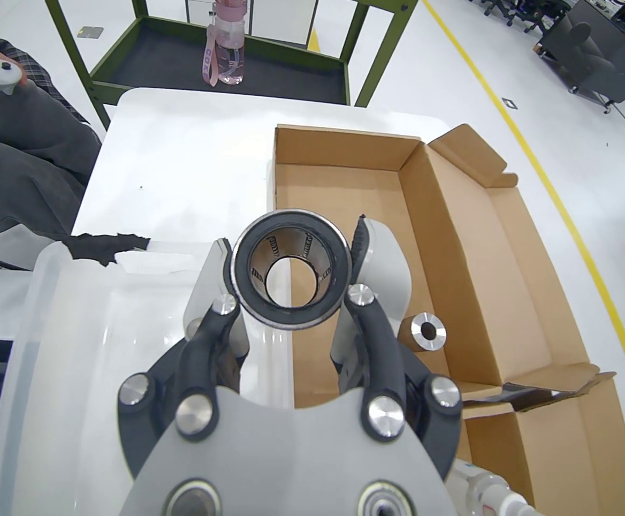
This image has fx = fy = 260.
In terms of depth, which comes first from the camera: the point at 79,253 or the point at 262,35? Answer: The point at 79,253
Is the point at 94,135 less than 100 centimeters away from where the picture was taken? (yes/no) Answer: Yes
Could you tell me how far apart the point at 33,418 and the point at 78,188 really are? I need it in cm. Answer: 44 centimeters
Estimate the distance between the camera and the point at 33,418. I need it in cm. Answer: 21 centimeters
how far is the point at 347,82 from the point at 79,253 in real life
I need it in cm. Answer: 80 centimeters
From the camera's point of view, is the point at 78,188 more than 100 centimeters away? (yes/no) Answer: No
